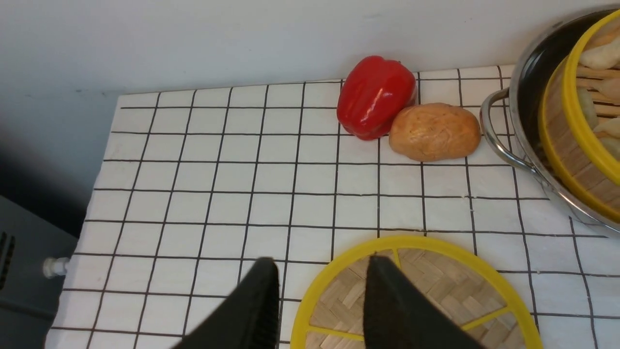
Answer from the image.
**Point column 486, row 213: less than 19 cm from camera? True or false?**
false

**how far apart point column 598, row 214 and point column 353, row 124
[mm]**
around 244 mm

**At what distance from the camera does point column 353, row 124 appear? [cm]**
around 48.5 cm

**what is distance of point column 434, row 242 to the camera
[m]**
around 0.433 m

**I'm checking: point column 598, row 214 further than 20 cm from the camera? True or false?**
true

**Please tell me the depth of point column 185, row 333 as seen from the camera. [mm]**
around 435 mm

